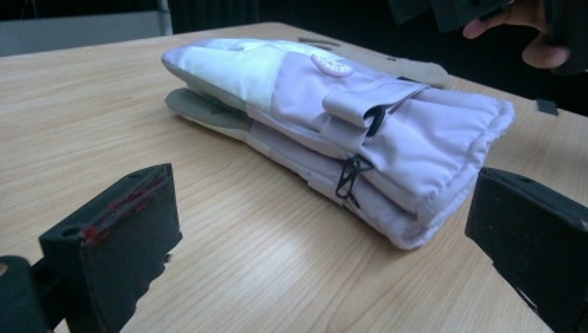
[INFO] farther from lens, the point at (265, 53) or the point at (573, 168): point at (573, 168)
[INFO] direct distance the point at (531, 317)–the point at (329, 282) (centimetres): 10.1
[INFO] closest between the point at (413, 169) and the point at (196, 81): point at (413, 169)
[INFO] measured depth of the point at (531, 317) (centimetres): 14.9
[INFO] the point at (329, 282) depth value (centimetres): 15.5
